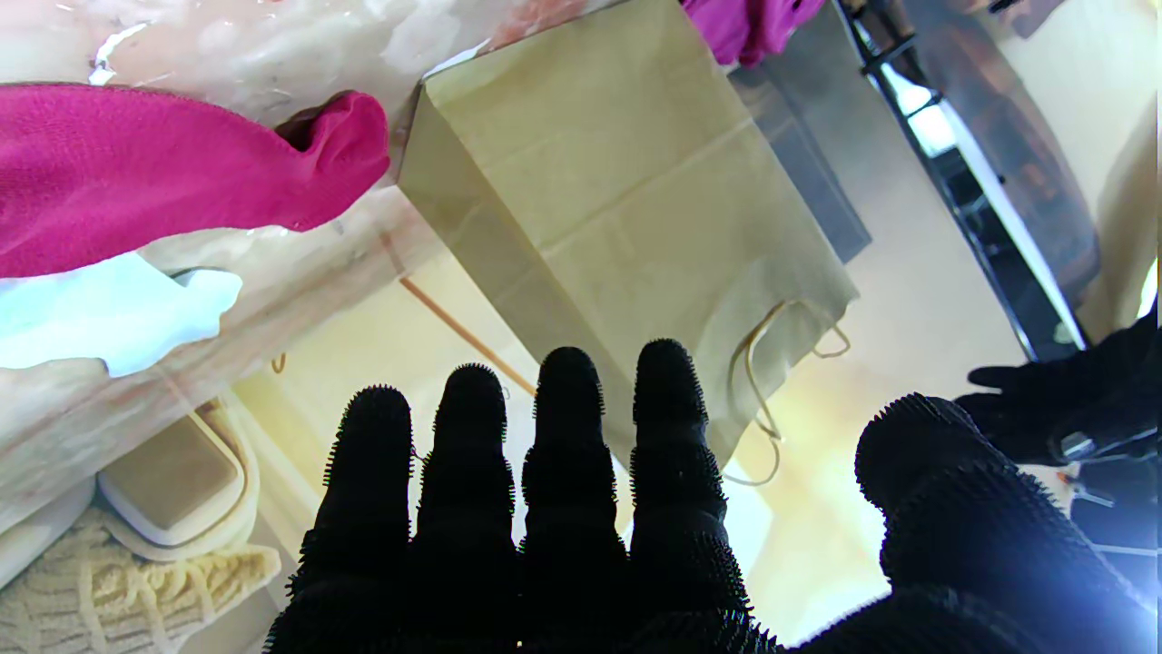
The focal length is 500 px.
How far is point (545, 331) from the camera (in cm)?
31.9
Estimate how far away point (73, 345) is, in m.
0.25
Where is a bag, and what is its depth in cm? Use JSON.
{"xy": [627, 210], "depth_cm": 29.8}
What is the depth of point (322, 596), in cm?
7.5
